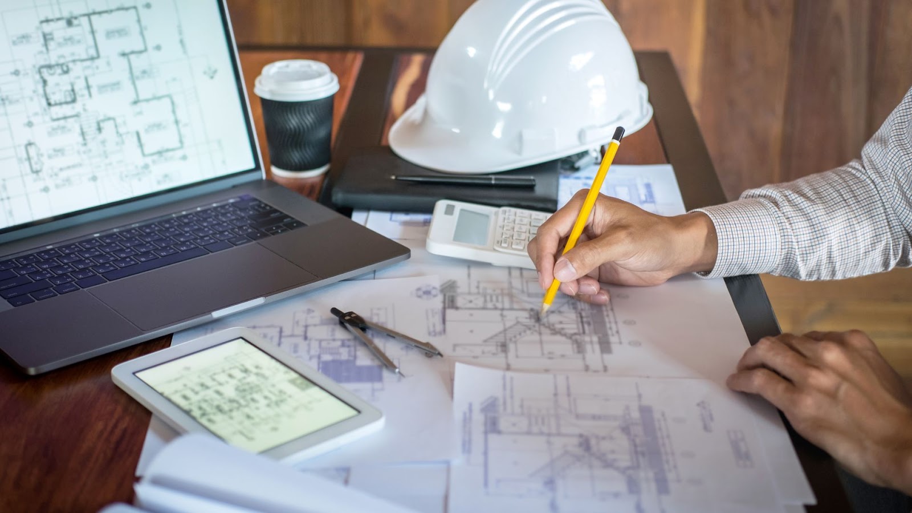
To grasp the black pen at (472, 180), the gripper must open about 0.9 centimeters.
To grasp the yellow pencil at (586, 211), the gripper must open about 0.8 centimeters.
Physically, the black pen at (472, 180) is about 13.9 centimeters in length.
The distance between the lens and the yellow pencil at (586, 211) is 108.9 centimeters.
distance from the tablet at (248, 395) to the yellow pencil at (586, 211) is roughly 32.6 centimeters
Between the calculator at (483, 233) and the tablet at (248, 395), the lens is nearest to the tablet.
